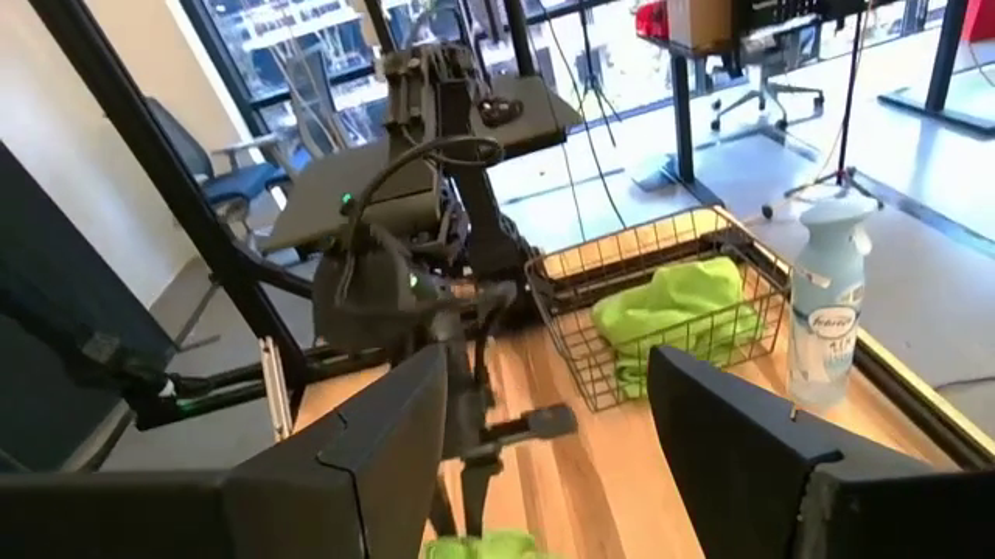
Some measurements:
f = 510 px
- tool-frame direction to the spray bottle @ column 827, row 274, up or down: down
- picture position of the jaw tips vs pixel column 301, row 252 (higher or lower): lower
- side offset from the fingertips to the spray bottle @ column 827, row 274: 10.8 in to the right
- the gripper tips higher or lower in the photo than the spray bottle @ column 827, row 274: lower
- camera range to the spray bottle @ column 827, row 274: 17.6 in
